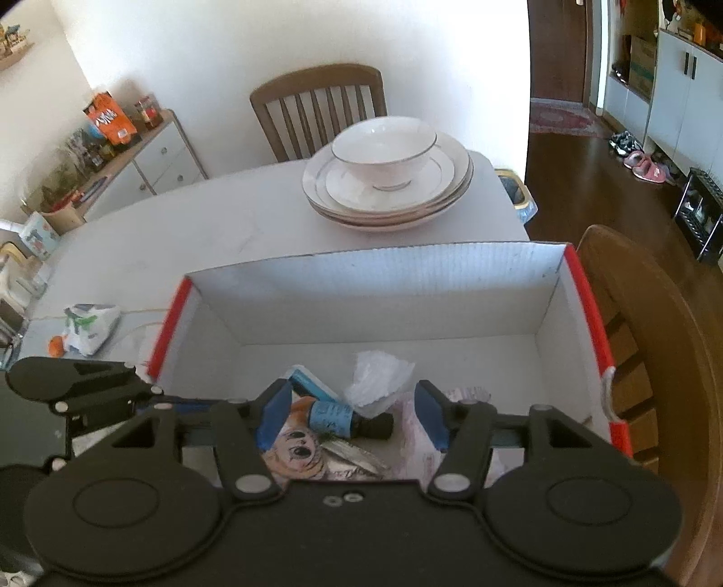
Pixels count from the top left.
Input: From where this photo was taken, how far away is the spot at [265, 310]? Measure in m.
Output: 0.262
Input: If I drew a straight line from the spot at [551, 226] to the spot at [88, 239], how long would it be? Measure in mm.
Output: 1689
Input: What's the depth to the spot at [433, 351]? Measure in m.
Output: 0.270
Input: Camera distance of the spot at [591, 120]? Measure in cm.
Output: 178.3
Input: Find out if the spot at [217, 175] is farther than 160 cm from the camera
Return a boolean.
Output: false
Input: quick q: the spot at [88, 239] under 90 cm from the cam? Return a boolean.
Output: true
